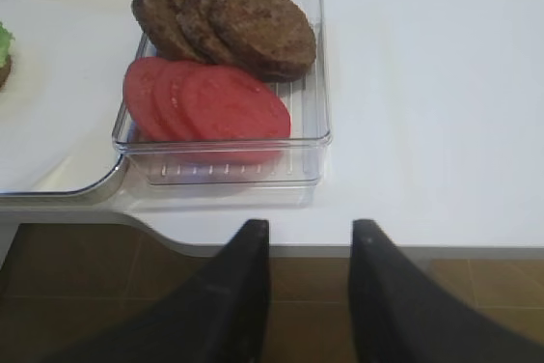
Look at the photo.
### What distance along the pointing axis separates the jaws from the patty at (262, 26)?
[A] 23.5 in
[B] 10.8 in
B

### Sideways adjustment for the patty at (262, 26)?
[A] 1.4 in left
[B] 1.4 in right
A

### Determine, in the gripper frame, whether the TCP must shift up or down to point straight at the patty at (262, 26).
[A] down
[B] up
B

